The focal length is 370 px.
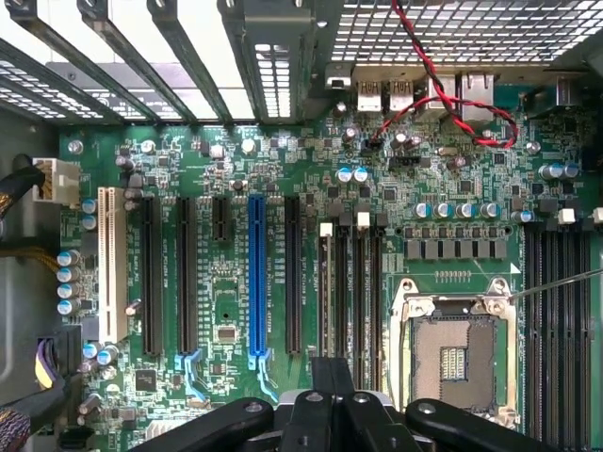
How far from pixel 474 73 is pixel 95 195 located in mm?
220

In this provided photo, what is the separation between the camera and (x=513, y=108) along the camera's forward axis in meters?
0.22

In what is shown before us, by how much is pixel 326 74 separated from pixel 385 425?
166 mm

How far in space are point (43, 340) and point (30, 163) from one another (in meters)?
0.10

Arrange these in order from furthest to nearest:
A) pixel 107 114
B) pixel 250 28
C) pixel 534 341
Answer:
pixel 534 341, pixel 107 114, pixel 250 28

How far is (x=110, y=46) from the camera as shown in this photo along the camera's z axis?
0.412ft

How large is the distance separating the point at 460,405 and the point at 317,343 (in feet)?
0.31

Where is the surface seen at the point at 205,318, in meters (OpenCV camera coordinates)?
(-0.056, 0.052, 0.219)

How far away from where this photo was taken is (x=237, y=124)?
0.22 m

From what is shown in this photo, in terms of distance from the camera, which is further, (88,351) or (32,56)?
(88,351)

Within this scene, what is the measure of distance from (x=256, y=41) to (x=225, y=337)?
16.2 centimetres

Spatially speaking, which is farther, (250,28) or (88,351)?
(88,351)

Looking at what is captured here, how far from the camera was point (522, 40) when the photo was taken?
0.16 metres

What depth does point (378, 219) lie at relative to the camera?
7.91 inches

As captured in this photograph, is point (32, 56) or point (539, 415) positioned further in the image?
point (539, 415)

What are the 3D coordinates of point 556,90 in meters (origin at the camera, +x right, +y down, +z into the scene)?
(0.138, -0.075, 0.198)

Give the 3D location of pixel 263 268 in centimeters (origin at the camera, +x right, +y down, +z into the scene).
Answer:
(-2.1, 2.2, 20.9)

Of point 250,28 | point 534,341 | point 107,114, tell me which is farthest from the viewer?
point 534,341

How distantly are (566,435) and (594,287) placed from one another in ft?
0.30

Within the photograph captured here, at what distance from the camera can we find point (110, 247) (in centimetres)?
20.2

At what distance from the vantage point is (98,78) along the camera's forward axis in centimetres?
15.2

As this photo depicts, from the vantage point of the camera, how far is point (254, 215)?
21.1 cm

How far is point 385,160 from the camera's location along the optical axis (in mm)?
221
